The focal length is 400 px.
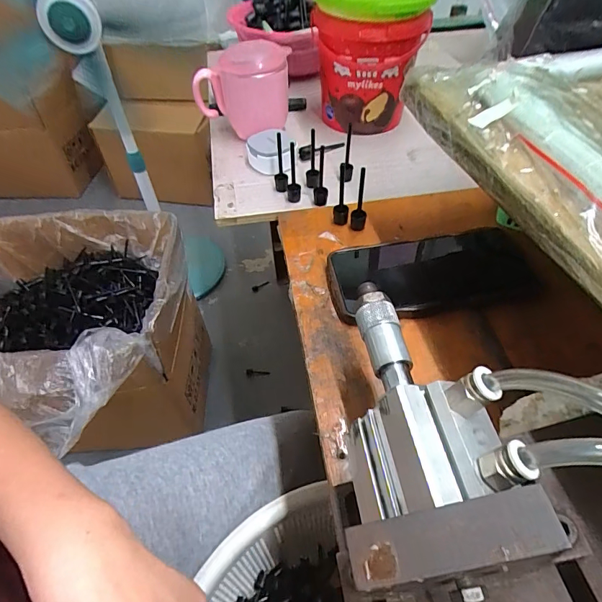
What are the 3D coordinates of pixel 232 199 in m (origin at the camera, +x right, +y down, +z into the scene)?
(-0.074, -0.109, 0.436)

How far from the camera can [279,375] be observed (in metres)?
1.119

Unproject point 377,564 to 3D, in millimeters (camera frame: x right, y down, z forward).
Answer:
(26, 90, 139)

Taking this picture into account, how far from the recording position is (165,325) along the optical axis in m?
0.679

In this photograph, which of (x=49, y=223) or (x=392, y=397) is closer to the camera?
(x=392, y=397)

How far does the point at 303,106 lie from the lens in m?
0.558

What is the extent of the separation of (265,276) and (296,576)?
38.92 inches

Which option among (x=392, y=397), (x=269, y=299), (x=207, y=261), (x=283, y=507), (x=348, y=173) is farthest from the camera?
(x=207, y=261)

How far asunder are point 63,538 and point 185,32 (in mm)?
1575

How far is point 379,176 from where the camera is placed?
0.470 metres

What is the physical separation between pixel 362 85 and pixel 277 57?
0.101 m

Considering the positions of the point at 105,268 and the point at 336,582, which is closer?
the point at 336,582

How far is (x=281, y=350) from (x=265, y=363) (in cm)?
6.5

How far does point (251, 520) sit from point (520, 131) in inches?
15.35

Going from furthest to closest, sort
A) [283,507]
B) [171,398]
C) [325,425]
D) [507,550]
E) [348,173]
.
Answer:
[171,398]
[348,173]
[283,507]
[325,425]
[507,550]

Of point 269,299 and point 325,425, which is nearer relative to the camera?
point 325,425

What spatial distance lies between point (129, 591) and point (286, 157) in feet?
1.321

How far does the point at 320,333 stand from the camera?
12.43 inches

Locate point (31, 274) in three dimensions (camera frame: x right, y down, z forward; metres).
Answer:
(-0.632, -0.062, 0.947)

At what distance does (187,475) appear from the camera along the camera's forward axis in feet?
1.303

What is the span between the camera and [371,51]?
1.436ft

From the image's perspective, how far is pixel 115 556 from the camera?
216 mm

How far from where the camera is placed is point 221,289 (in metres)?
1.346
